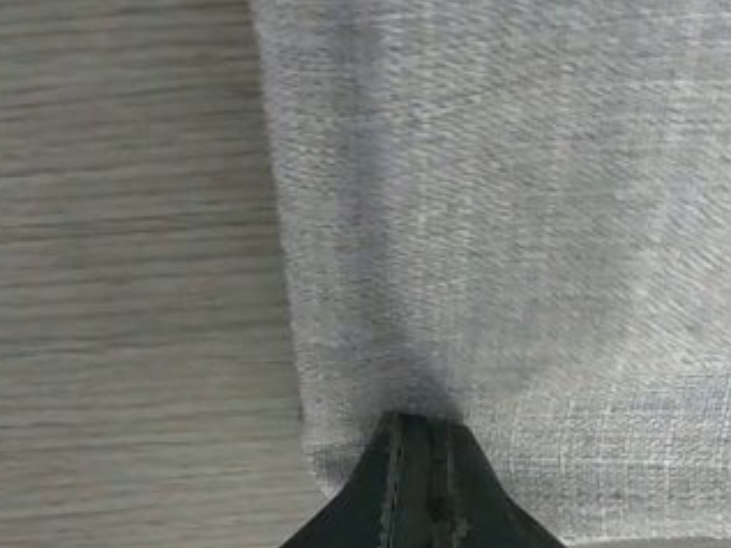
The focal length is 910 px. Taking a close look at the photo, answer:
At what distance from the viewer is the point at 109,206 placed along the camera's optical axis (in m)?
0.126

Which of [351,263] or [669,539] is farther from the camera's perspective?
[669,539]

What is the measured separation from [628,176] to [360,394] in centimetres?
5.3

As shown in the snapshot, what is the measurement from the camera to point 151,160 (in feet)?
0.400

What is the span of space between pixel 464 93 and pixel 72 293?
0.212 ft

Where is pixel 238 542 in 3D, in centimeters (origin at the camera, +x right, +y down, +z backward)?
(-2.4, 5.1, -17.2)

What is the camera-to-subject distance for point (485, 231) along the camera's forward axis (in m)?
0.124

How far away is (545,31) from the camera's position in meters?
0.108

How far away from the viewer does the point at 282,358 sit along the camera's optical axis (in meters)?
0.143

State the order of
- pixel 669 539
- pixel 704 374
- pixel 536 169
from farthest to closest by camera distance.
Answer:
pixel 669 539
pixel 704 374
pixel 536 169

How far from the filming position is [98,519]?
0.168 m

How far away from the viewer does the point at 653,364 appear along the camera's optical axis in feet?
0.451

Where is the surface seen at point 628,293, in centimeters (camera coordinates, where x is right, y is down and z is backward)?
(3.8, 0.3, -13.0)

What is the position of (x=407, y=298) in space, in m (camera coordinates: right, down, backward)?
(0.006, 0.004, -0.130)

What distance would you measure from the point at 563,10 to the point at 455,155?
22 mm

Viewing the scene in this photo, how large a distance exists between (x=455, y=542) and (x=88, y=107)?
2.77 inches

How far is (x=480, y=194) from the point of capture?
12.1cm

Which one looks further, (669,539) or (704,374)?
(669,539)

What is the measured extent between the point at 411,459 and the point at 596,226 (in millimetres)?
41

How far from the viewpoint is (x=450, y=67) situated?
111mm

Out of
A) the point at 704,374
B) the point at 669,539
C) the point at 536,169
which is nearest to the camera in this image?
the point at 536,169

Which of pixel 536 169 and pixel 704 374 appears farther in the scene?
pixel 704 374

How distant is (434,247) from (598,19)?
0.037m
